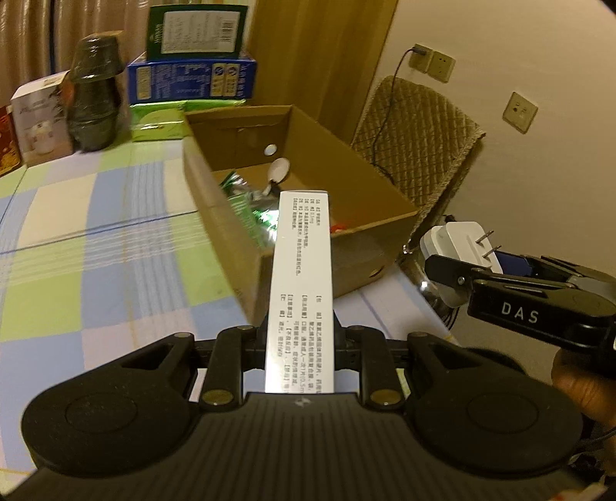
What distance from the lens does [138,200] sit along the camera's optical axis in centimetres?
42.0

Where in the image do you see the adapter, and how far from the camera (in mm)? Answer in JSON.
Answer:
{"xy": [462, 243], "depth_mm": 184}

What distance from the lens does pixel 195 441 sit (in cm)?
4.4

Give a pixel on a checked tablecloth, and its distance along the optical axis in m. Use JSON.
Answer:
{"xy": [96, 251], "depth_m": 0.332}

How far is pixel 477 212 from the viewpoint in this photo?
725mm

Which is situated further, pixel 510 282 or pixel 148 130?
pixel 148 130

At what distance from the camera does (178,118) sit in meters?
0.532

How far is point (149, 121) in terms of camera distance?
0.510m

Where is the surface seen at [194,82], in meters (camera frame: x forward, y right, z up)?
(0.490, -0.222, 0.334)

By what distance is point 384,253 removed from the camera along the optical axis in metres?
0.345

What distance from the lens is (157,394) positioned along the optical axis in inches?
2.19

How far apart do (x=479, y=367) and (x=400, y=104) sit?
2.972ft

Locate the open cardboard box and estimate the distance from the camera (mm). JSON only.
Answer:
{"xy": [239, 247], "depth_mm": 265}

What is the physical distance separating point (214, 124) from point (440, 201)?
2.191ft

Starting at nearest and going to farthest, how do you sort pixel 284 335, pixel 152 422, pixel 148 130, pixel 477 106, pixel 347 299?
pixel 152 422, pixel 284 335, pixel 347 299, pixel 148 130, pixel 477 106

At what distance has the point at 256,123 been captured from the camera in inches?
18.74

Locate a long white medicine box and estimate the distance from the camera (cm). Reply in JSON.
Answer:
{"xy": [302, 278], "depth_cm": 11.1}

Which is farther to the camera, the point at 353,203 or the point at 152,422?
the point at 353,203

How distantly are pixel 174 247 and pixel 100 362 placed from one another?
18.8 cm

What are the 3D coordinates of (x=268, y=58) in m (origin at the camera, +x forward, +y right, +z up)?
(0.693, -0.098, 0.535)

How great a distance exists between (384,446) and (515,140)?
2.657ft
